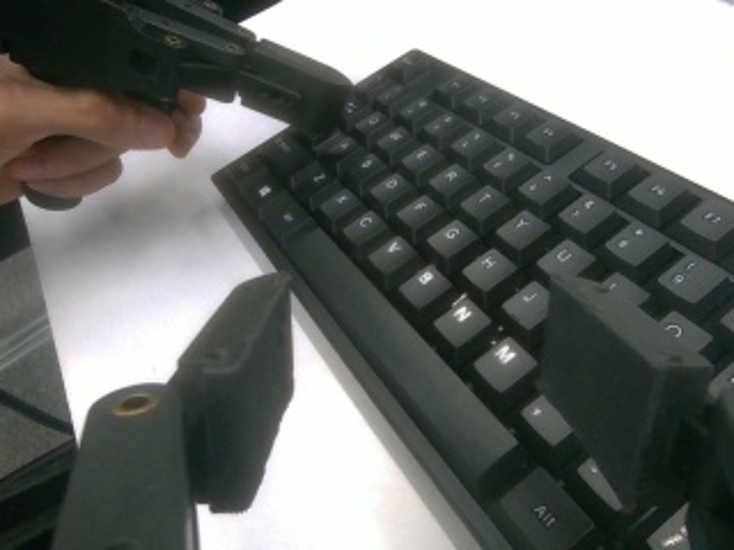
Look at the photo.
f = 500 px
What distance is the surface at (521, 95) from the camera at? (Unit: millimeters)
248 millimeters
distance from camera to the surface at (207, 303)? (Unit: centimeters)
21.2 centimeters
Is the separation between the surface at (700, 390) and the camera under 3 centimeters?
no
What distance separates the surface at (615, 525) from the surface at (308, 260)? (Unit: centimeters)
12.6 centimeters
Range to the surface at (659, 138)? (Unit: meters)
0.207 meters
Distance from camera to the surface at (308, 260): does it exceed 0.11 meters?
yes
